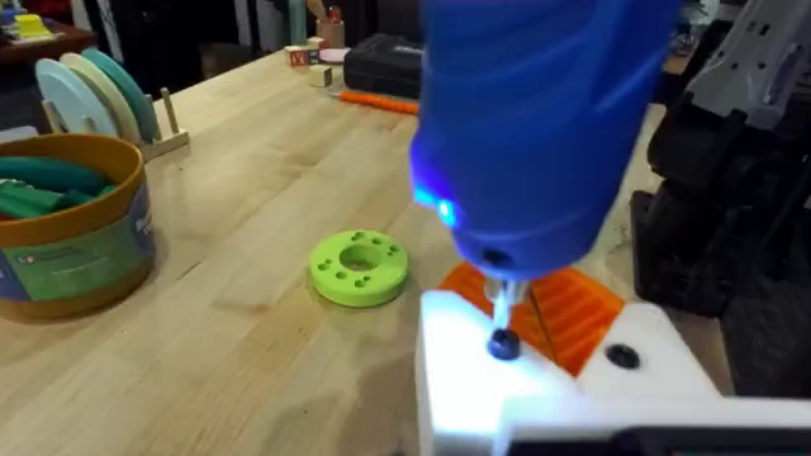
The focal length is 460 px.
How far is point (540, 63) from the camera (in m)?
0.075
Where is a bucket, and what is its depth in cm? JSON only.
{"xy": [77, 252], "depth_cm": 32.7}
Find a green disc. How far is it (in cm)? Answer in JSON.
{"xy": [359, 260], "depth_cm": 42.7}
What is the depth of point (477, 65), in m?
0.078
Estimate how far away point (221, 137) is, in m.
0.633
